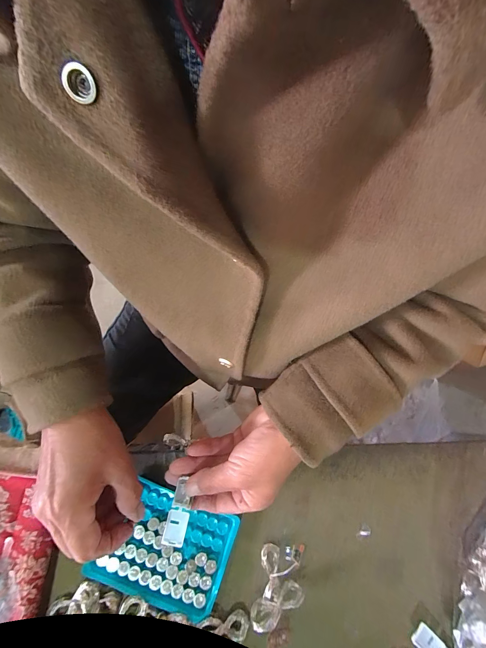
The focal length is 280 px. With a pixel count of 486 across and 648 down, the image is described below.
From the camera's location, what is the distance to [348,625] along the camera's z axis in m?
0.27

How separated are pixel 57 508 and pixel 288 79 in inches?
11.34

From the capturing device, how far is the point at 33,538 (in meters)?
0.27

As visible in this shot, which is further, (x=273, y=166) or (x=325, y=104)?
(x=273, y=166)

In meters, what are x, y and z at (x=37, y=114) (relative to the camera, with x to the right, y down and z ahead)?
(-0.106, -0.108, 0.142)

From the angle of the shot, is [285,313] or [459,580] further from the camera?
[459,580]

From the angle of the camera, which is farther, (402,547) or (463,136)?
(402,547)

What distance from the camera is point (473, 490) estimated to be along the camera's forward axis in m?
0.31

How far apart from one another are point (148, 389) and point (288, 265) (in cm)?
34.5

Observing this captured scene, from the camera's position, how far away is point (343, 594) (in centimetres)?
27.9

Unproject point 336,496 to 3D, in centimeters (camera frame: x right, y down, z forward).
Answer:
(10.3, 19.0, 30.5)

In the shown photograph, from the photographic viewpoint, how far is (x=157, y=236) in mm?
183

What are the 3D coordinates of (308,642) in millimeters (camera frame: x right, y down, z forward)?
(62, 302, 262)

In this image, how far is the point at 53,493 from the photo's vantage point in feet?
0.67

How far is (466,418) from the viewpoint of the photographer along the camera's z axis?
41.06 inches

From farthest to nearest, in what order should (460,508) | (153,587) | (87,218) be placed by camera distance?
(460,508) → (153,587) → (87,218)

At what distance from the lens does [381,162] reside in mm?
141

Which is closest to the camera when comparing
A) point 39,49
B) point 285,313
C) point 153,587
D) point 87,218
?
point 39,49

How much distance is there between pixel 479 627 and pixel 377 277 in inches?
11.13

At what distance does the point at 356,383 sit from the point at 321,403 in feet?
0.11

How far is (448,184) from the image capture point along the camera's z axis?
132 mm

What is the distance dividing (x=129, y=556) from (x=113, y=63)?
0.37 m

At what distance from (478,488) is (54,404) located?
0.44 meters
